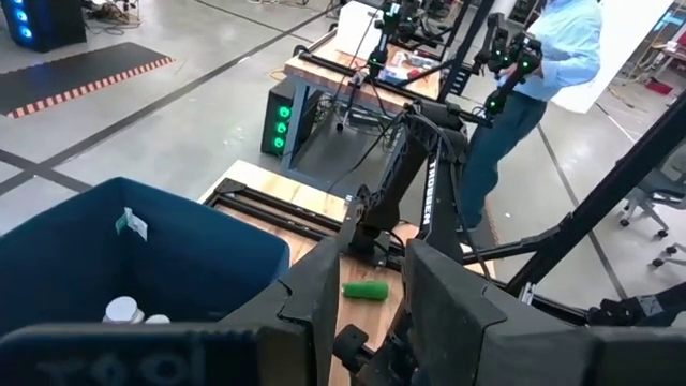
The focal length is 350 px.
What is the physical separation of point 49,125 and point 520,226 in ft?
11.319

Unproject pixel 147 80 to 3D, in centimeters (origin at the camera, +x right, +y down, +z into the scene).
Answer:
(-171.2, -99.7, 297.8)

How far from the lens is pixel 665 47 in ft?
16.566

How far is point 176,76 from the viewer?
3.166 metres

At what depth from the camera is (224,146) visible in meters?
2.545

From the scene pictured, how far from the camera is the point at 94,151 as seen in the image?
7.053 ft

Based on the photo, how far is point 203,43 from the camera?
3927 millimetres

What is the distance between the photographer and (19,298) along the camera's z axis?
392mm

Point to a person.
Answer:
[536,86]

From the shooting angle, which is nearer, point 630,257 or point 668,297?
point 668,297

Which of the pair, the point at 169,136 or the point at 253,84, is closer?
the point at 169,136

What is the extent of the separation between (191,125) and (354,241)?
7.386 feet

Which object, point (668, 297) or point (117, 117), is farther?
point (117, 117)

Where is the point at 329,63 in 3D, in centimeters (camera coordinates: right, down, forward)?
(-8.5, -71.0, 186.1)

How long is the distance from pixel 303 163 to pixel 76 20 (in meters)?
2.634

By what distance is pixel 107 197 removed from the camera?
45.9 cm

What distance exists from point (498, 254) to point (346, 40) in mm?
1772

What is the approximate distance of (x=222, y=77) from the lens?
338.8 cm
